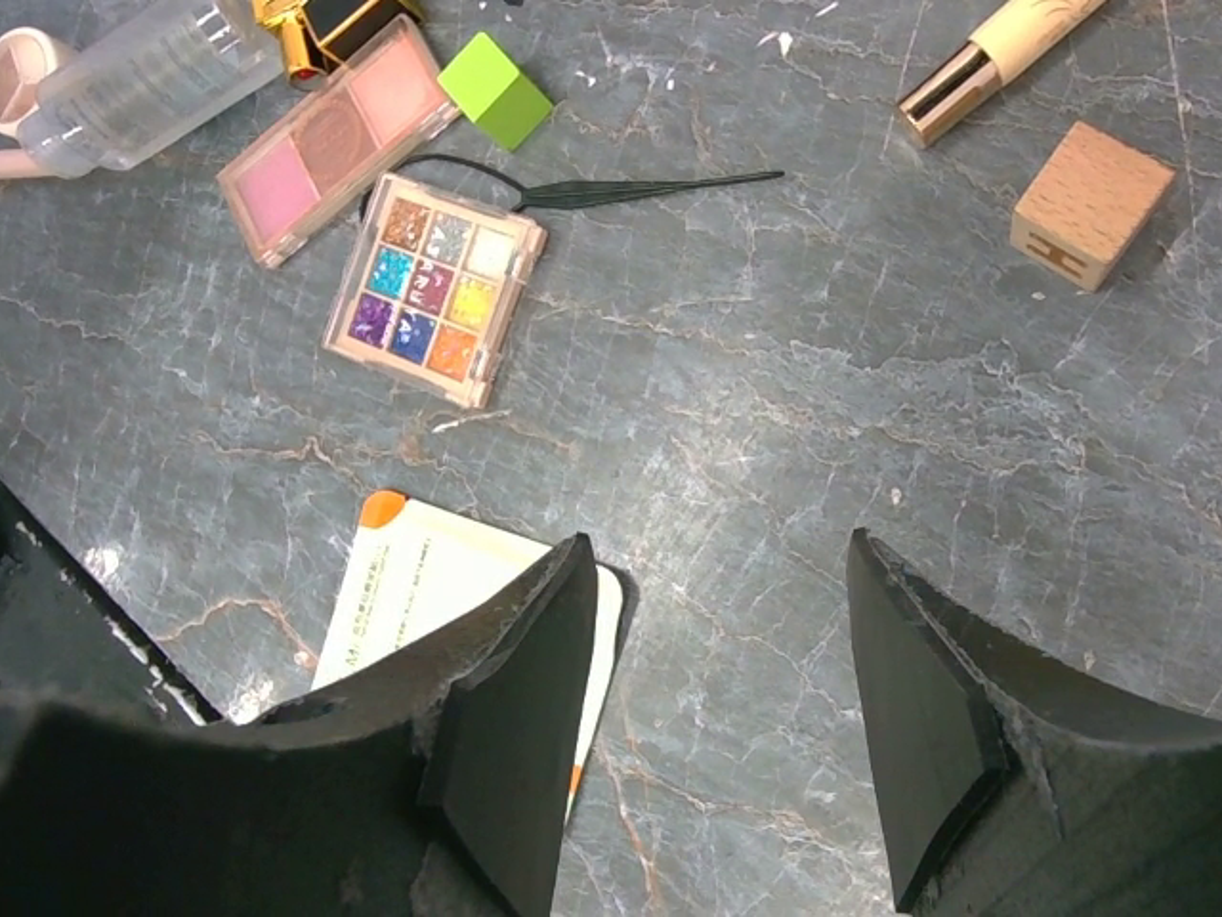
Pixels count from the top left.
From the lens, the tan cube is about 220 mm away.
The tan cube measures 30 mm across.
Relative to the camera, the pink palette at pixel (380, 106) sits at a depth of 318 mm.
